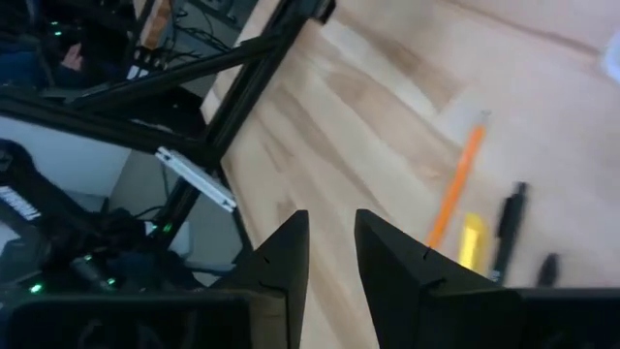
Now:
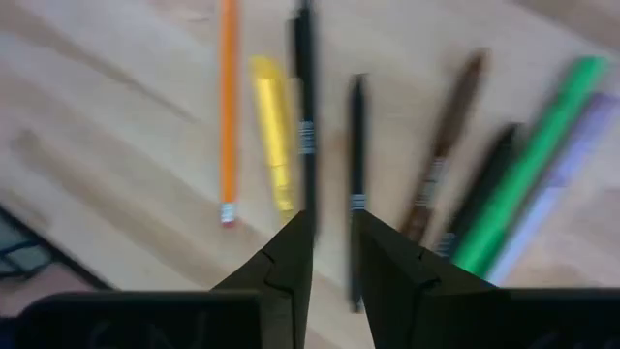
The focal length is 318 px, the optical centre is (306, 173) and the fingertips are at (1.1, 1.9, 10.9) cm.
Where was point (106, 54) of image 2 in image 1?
[362, 177]
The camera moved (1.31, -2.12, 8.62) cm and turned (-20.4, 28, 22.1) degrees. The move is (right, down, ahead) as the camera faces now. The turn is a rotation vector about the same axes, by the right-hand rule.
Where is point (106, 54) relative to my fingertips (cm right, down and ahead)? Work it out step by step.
In image 1: (362, 177)
Lens distortion: small
With the camera's turn undone = (362, 177) rotated by (20.4, -28, -22.1) degrees = (176, 66)
Disparity in x = 176 − 106 = 70 px
Pixels from centre = 176 − 306 = -130 px
Depth = (focal length × move right − pixels from centre × move ahead) / disparity = (318 × 1.31 − (-130) × 8.62) / 70 = (416.58 − (-1120.6)) / 70 = 1537.18 / 70 = 22.0 cm
Right of the camera ≈ -14.1 cm
Down from the camera ≈ -8.4 cm
From the fingertips = (right, down, depth) − fingertips = (-14.1, -8.4, 22.0) − (1.1, 1.9, 10.9) = (-15.2, -10.3, 11.1) cm
Between the fingers? no
